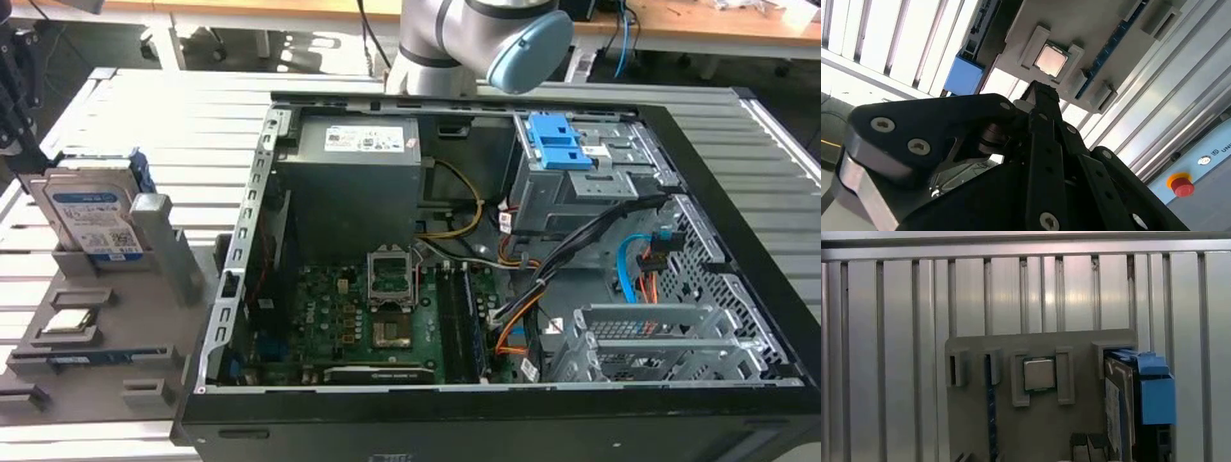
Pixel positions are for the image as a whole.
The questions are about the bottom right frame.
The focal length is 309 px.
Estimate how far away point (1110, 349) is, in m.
0.300
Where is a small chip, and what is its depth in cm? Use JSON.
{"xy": [1039, 374], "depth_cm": 32.1}
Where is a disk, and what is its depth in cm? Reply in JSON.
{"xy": [1125, 402], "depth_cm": 20.1}
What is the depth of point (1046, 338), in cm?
33.1
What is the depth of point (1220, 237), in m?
0.347
